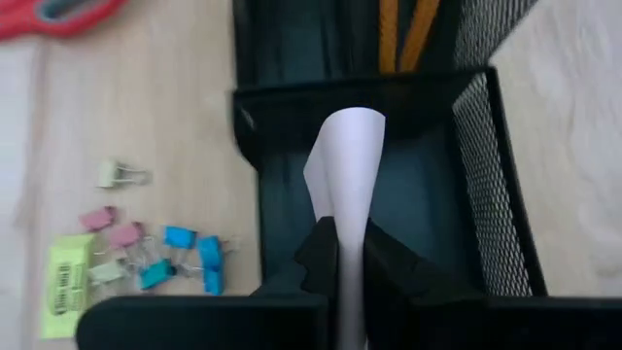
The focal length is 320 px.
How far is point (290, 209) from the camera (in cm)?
16.3
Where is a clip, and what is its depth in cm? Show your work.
Position in the image: (113, 169)
Edges: (99, 174), (148, 174)
Size in pixels = 148 - 99 = 49 px
Physical size ≈ 2.6 cm
Depth = focal length × physical size / size in pixels = 320 × 2.6 / 49 = 17.0 cm
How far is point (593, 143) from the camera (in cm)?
16.3
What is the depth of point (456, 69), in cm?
12.8
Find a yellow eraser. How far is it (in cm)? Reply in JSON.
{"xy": [70, 251], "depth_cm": 16.6}
